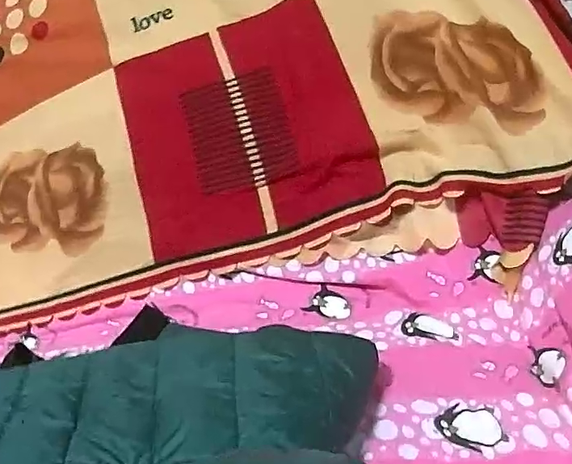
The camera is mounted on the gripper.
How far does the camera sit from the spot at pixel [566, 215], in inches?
17.5 in

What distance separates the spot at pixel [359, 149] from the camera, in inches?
21.2 in

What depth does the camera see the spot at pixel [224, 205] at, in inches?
22.1 in

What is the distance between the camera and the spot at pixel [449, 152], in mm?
516 mm

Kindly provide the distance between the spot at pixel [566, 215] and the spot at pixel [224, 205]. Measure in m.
0.368 m

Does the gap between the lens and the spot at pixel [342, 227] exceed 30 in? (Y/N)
N

